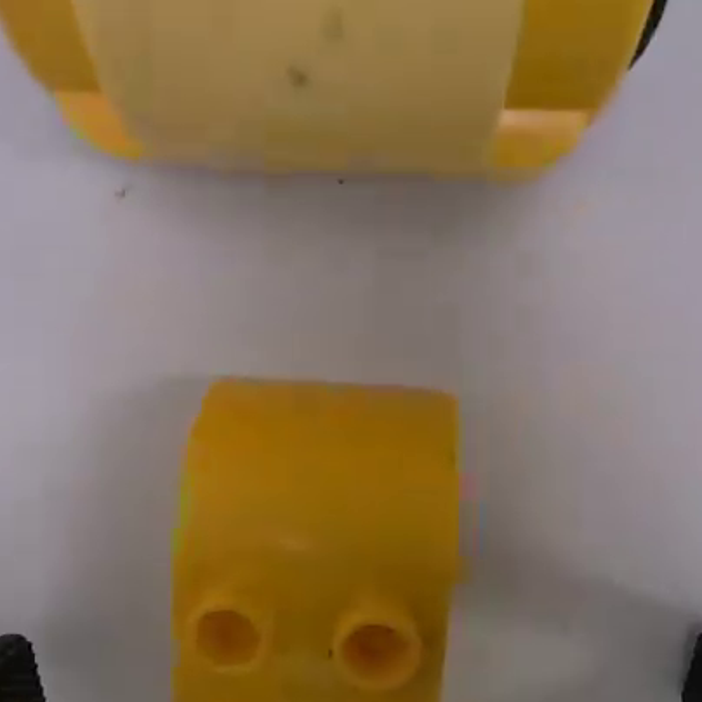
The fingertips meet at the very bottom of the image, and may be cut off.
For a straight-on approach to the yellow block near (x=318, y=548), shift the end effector 0.5cm to the left and 3.0cm up.
